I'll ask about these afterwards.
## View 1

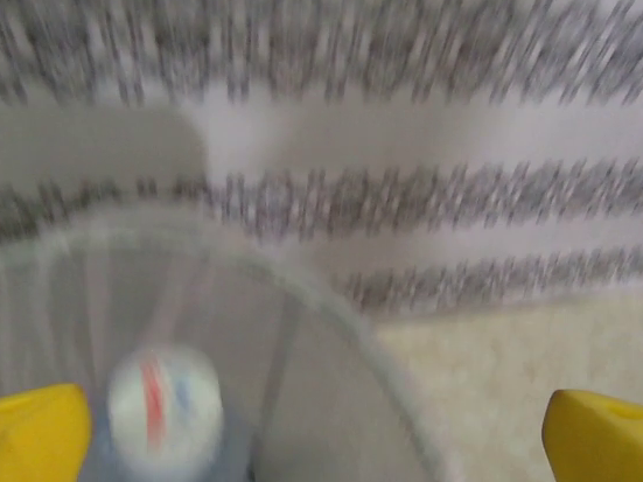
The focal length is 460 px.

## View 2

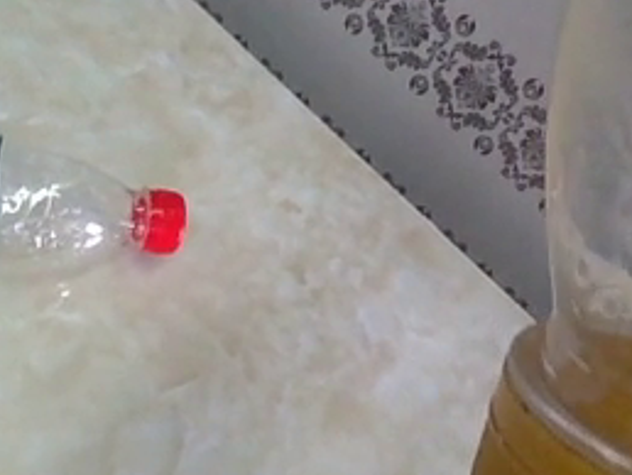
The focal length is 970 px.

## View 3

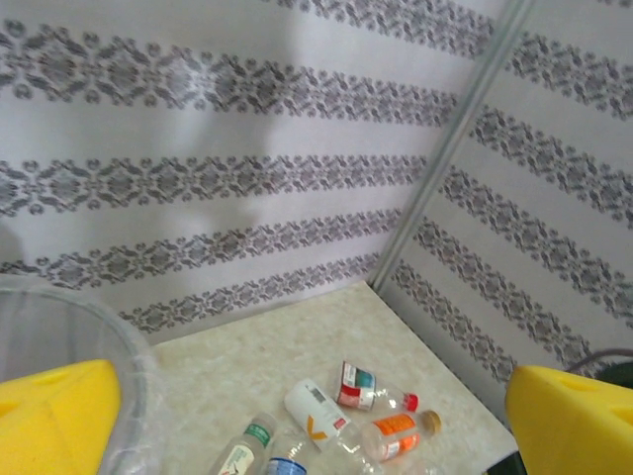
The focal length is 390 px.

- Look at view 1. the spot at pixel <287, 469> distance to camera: 31.2 cm.
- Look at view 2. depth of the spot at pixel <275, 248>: 56.0 cm.
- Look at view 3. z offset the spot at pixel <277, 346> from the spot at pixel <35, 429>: 71.4 cm.
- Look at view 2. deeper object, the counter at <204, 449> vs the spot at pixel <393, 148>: The spot at pixel <393, 148>.
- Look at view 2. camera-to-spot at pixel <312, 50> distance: 67.8 cm.
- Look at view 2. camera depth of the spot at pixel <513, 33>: 59.0 cm.
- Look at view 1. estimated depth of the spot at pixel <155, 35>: 23.5 cm.
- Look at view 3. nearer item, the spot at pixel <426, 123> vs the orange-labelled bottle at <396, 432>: The orange-labelled bottle at <396, 432>.
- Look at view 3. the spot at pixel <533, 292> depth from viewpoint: 74.6 cm.
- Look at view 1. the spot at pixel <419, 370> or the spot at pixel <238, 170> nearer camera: The spot at pixel <238, 170>.
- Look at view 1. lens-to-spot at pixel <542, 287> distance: 56.8 cm.
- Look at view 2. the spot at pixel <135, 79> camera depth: 59.0 cm.
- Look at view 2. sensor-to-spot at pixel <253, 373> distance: 50.2 cm.
